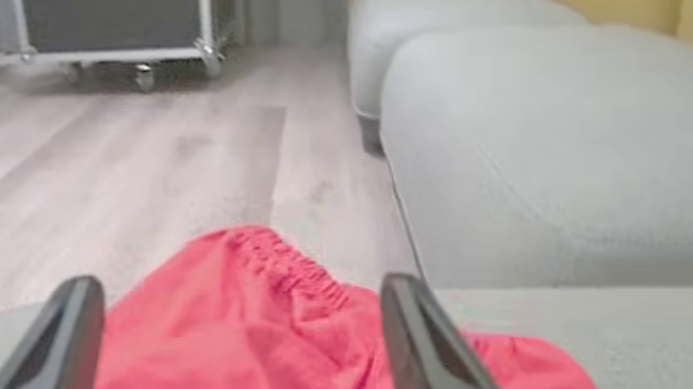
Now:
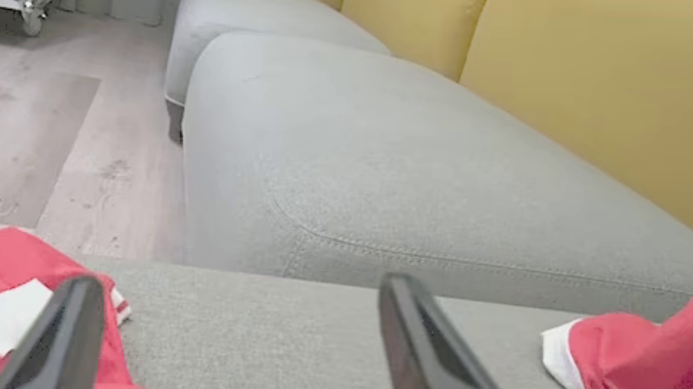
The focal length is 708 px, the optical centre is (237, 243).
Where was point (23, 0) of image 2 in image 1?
[203, 47]
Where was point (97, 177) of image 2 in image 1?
[307, 203]
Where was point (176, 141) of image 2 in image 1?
[375, 155]
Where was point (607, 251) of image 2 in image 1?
out of view
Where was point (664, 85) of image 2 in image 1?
out of view
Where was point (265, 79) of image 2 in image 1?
[473, 81]
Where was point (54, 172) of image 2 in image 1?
[267, 204]
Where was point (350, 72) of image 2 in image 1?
[560, 55]
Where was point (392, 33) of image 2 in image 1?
out of view
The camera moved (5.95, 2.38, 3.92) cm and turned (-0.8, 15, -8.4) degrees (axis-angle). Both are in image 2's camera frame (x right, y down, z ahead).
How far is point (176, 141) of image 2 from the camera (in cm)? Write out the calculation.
In image 1: (375, 155)
Lens distortion: small
With the camera's turn undone = (375, 155) rotated by (0.8, -15, 8.4) degrees = (200, 154)
Disparity in x = 200 - 176 = 24 px
Pixels from centre = 200 - 237 = -37 px
Depth = (focal length · move right - pixels from centre · move ahead) / disparity = (708 · 5.95 - (-37) · 3.92) / 24 = (4212.6 - (-145.04)) / 24 = 4357.64 / 24 = 181.6 cm
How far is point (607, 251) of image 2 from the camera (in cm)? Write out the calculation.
In image 1: out of view, so can't triangulate
Estimated depth ≈ 68.2 cm
